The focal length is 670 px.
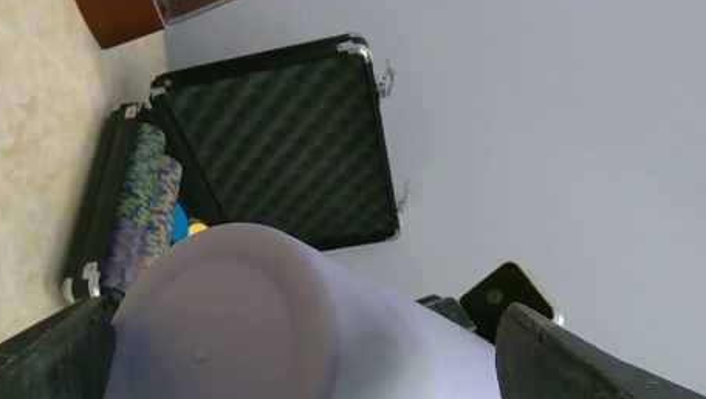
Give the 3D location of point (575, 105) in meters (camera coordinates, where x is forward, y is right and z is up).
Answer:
(0.789, 0.250, 0.106)

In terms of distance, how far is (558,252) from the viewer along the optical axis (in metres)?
0.805

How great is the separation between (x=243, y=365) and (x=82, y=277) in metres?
0.403

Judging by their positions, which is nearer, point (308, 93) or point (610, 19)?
point (308, 93)

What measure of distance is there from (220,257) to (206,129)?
534mm

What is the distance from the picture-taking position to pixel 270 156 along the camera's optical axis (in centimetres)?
69.2

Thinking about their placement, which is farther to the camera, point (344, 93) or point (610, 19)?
point (610, 19)

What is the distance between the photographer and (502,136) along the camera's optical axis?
0.801 m

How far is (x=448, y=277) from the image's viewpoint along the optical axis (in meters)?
0.820

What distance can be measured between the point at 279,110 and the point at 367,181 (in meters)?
0.140

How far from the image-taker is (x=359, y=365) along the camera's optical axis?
5.21 inches

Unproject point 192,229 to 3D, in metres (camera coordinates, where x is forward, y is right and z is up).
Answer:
(0.706, -0.173, -0.033)

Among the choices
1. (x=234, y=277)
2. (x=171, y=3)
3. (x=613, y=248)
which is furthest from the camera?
(x=613, y=248)

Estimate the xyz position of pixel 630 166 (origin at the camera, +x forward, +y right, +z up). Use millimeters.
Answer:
(787, 313, 37)

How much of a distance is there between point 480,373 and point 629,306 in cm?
69.8

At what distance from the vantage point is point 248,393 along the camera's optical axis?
0.128 m

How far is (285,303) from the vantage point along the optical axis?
0.134 meters

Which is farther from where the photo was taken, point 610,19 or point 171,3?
point 610,19

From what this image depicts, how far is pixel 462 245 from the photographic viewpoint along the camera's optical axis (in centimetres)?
81.6

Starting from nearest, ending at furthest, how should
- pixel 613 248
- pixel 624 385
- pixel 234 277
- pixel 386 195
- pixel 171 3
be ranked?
pixel 624 385
pixel 234 277
pixel 171 3
pixel 386 195
pixel 613 248

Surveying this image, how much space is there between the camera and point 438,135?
2.655 feet

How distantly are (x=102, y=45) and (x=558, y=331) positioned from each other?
1.915ft

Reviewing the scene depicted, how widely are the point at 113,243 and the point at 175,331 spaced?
41.4 centimetres
